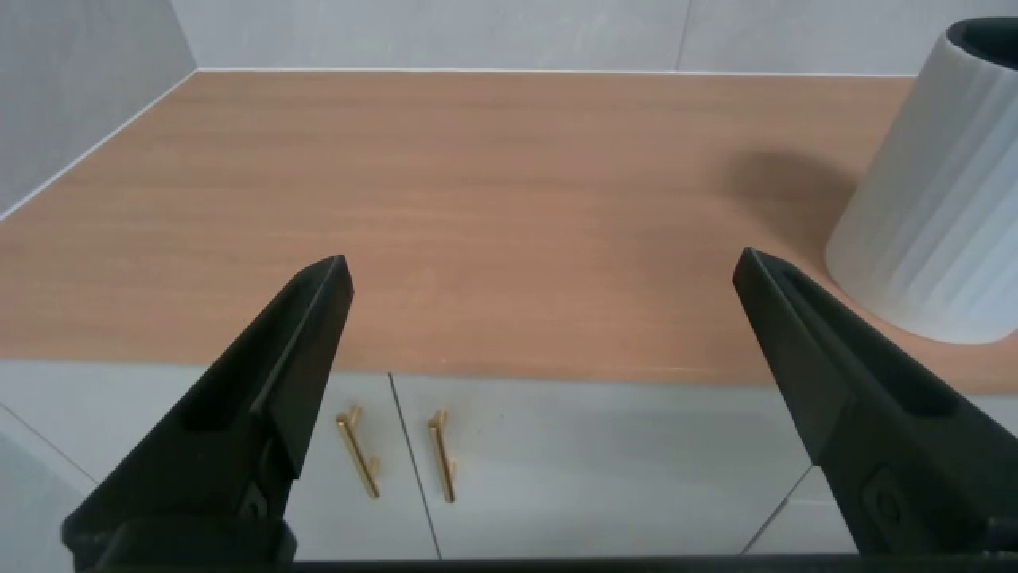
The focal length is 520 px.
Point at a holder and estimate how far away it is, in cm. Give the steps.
Location: (939, 191)
Endpoints: (921, 69), (921, 335)
Apparent size = 335 - 69 = 266 px
Actual size ≈ 19.5 cm
Depth = focal length × actual size / apparent size = 520 × 19.5 / 266 = 38.1 cm
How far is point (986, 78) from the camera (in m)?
0.308
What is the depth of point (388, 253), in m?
0.486
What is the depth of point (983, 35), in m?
0.357
